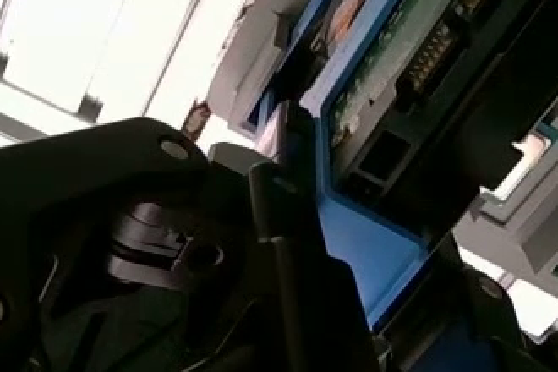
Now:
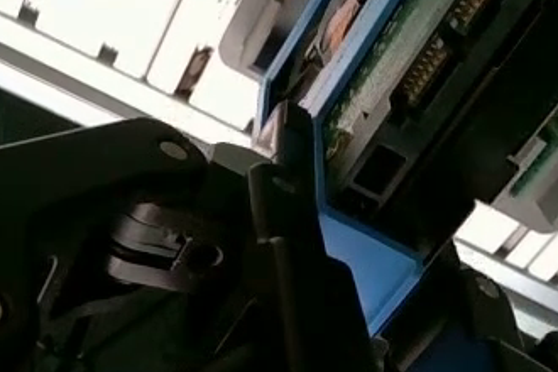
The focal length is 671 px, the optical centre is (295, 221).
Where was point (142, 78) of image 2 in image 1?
hidden
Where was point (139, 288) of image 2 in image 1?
on the gripper
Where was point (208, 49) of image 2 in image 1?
[208, 104]
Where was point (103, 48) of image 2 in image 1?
[86, 100]
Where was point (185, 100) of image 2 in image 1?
hidden
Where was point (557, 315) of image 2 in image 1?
out of view
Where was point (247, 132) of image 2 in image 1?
hidden
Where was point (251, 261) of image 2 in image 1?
on the gripper
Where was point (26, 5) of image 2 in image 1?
out of view
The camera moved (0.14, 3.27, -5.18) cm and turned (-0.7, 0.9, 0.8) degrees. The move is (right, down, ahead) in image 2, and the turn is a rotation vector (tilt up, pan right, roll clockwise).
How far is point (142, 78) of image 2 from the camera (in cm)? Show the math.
Same point in image 1: hidden, so can't triangulate
Estimated depth ≈ 33.2 cm
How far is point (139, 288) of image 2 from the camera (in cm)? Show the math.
Same point in image 1: it moves with the camera, so can't triangulate
Estimated depth ≈ 10.7 cm
